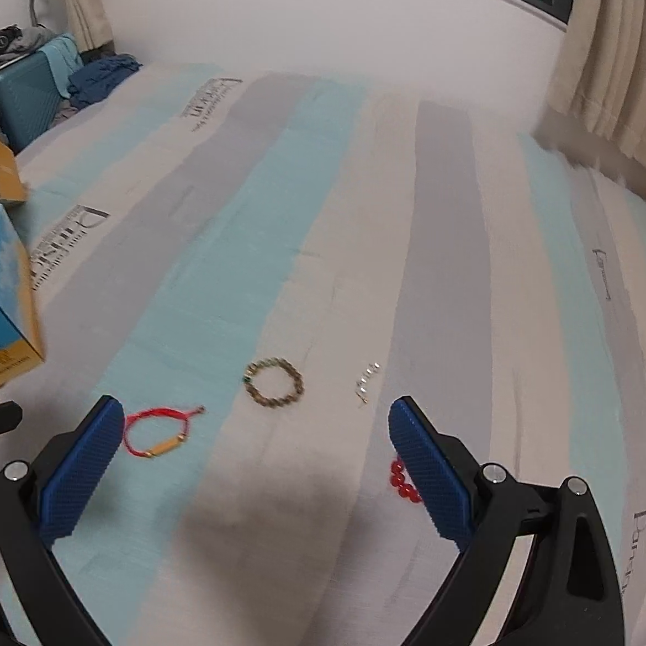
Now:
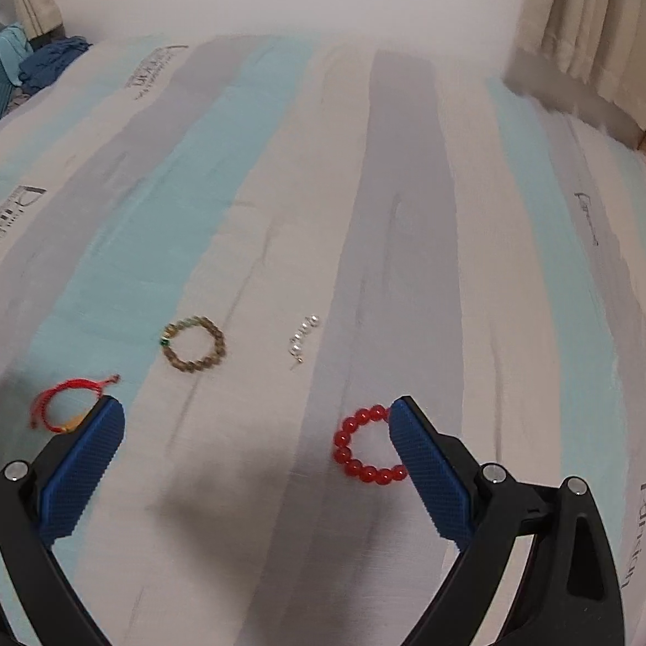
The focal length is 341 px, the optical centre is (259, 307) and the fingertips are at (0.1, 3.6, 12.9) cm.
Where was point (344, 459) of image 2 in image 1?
[398, 483]
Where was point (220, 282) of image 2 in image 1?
[294, 327]
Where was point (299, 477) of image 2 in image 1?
[363, 498]
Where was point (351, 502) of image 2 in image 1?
[404, 520]
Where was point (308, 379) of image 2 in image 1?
[372, 417]
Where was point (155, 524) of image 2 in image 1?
[238, 540]
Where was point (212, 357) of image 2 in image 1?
[293, 395]
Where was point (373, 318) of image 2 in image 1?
[423, 366]
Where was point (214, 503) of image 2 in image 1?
[290, 520]
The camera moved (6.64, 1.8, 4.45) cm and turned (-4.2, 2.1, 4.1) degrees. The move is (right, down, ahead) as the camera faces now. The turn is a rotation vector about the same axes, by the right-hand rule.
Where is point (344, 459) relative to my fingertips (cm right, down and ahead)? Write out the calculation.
Match in image 1: (398, 483)
Lens distortion: too large to triangulate
Depth ≈ 24.3 cm
Right of the camera ≈ 6.7 cm
Down from the camera ≈ 12.0 cm
Offset = (right, down, depth) - fingertips = (6.7, 12.0, 24.3) - (0.1, 3.6, 12.9) = (6.6, 8.4, 11.4) cm
Would the fingertips close on that exact spot? no
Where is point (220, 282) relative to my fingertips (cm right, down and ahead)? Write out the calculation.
Match in image 1: (294, 327)
Lens distortion: small
Corrected for the turn = (294, 327) rotated by (4.2, -2.1, -4.1) degrees = (282, 300)
Parallax in x = 282 - 220 = 62 px
Pixels from centre = 282 - 259 = 23 px
Depth = (focal length · move right - pixels from centre · move ahead) / parallax = (341 · 6.64 - 23 · 4.45) / 62 = (2264.24 - 102.35) / 62 = 2161.89 / 62 = 34.9 cm
Right of the camera = (x - centre x) · depth / focal length = (220 - 259) · 34.9 / 341 = -4.0 cm
Down from the camera = (y - centre y) · depth / focal length = (282 - 307) · 34.9 / 341 = -2.6 cm
Offset = (right, down, depth) - fingertips = (-4.0, -2.6, 34.9) - (0.1, 3.6, 12.9) = (-4.1, -6.2, 22.0) cm
Would the fingertips close on that exact spot? no
